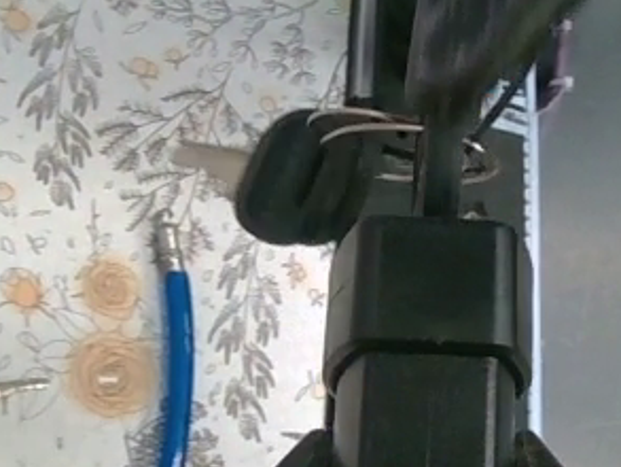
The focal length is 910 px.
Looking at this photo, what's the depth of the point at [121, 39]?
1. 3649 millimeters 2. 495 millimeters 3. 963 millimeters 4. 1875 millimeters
2
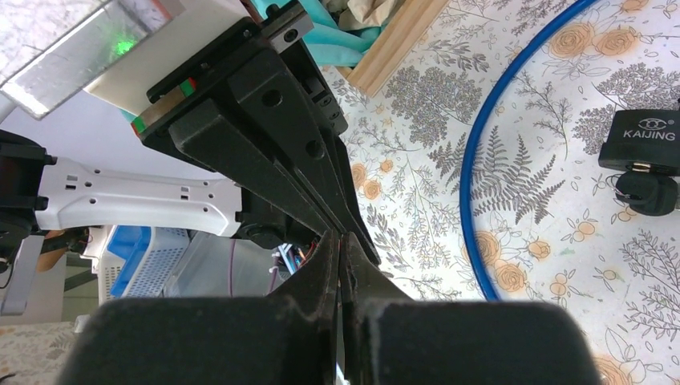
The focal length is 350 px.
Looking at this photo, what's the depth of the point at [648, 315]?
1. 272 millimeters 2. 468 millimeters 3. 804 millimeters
1
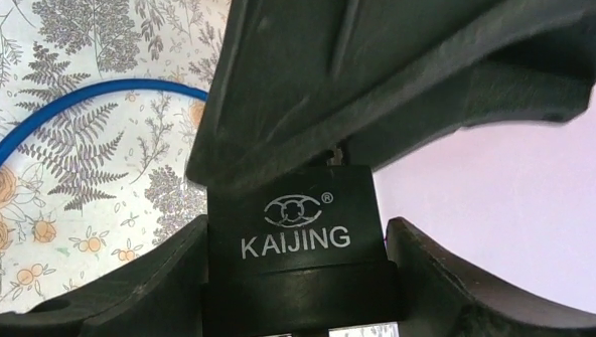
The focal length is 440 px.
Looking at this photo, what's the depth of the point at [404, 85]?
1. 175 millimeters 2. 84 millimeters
2
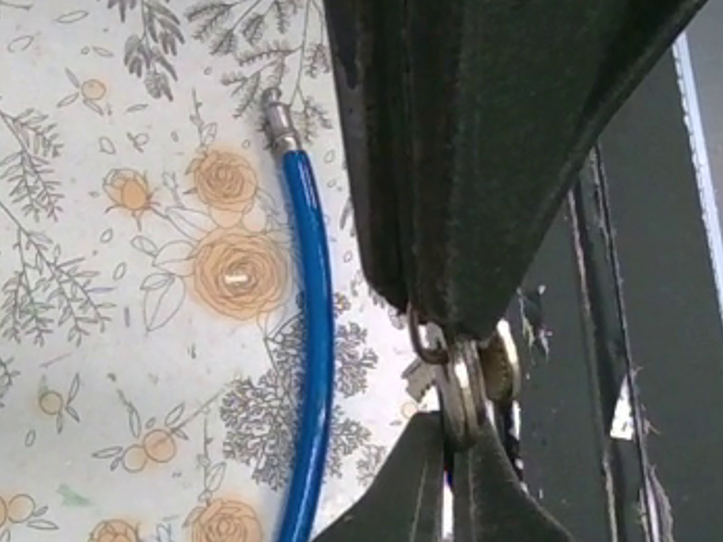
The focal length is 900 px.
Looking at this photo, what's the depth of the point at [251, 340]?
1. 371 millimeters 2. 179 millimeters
1
